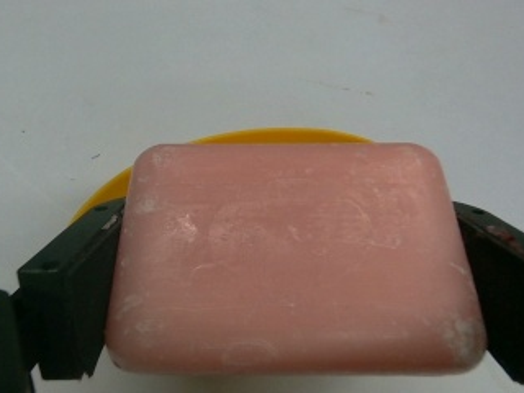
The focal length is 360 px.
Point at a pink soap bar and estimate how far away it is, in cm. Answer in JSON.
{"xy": [292, 272], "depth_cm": 7.1}
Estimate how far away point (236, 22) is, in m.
0.236
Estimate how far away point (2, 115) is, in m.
0.195
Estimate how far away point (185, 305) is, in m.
0.068
